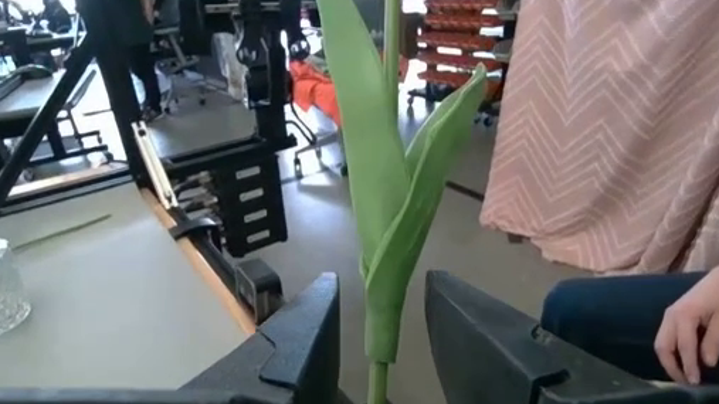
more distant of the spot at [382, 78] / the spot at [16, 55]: the spot at [16, 55]
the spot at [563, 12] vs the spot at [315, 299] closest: the spot at [315, 299]
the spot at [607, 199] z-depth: 5.7 ft
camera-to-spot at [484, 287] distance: 5.9 ft
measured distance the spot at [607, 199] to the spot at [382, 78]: 6.1 ft
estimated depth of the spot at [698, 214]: 4.7 ft
